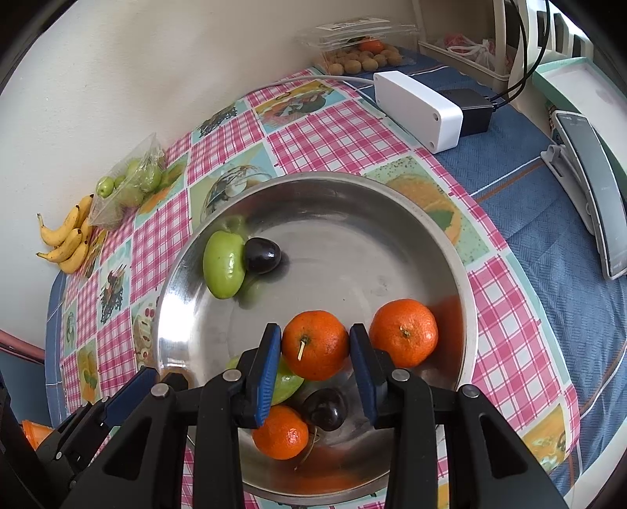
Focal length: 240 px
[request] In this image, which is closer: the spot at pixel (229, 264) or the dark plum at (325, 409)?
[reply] dark plum at (325, 409)
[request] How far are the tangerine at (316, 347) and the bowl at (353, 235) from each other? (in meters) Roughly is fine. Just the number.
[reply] 0.10
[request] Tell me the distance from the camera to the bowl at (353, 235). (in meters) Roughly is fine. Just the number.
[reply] 0.18
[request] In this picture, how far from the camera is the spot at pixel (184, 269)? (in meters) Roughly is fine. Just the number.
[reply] 0.19
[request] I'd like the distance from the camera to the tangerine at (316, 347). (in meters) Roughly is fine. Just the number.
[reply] 0.11
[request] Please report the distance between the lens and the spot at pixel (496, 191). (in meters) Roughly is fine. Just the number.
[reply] 0.15
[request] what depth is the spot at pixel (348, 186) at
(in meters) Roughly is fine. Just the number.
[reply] 0.16
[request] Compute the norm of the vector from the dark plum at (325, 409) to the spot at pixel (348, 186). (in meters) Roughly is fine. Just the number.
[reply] 0.15
